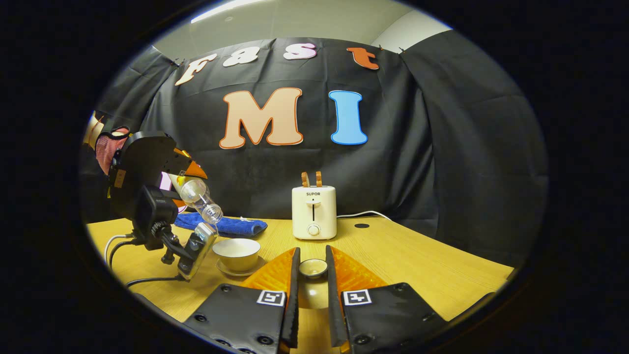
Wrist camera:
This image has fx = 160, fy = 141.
- Please tell me the depth of the spot at pixel (242, 81) as seen from the camera. Measure in meters. Round it.
- about 0.63 m
- What's the distance between the spot at pixel (273, 282) and the spot at pixel (358, 179)? Measure in meters. Round it.
- about 0.70 m
- From where the camera stands, is the spot at pixel (358, 179) or the spot at pixel (273, 282) closer?
- the spot at pixel (273, 282)
- Depth estimate for the spot at pixel (307, 135), please. Measure in meters. Round it.
- about 0.71 m
- Can you tell how far the spot at pixel (406, 168) is from the camera? Measure in meters. Round it.
- about 0.73 m
- How far away does the spot at pixel (395, 189) sit from the point where this was shot? Measure in meters. Round it.
- about 0.75 m
